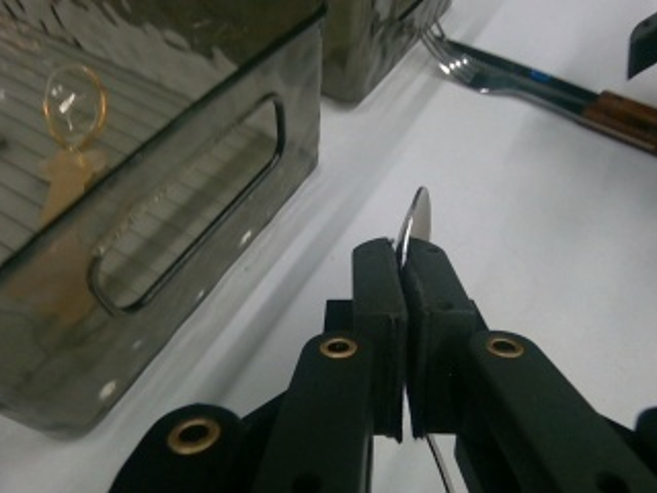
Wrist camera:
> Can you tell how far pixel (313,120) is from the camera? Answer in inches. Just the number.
7.2
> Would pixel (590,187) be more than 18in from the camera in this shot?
no
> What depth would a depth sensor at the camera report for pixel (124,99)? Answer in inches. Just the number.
9.1
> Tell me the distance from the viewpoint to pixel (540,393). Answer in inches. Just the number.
2.4
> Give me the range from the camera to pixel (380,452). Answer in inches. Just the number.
5.7
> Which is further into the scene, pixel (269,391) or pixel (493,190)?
pixel (493,190)
